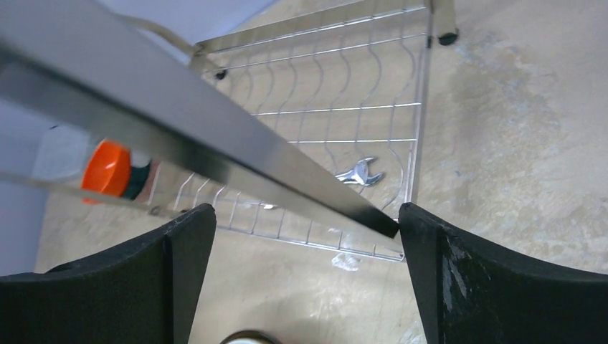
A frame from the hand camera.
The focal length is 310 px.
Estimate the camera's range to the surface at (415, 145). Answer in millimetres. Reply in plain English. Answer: I'd say 358 mm.
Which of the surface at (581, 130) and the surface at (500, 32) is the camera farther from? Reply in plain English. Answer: the surface at (500, 32)
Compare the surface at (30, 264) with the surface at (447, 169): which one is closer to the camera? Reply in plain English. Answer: Pretty sure it's the surface at (447, 169).
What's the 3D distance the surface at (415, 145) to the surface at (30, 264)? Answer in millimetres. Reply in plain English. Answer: The distance is about 900 mm.
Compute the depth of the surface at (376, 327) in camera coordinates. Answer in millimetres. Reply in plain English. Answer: 326 mm from the camera.
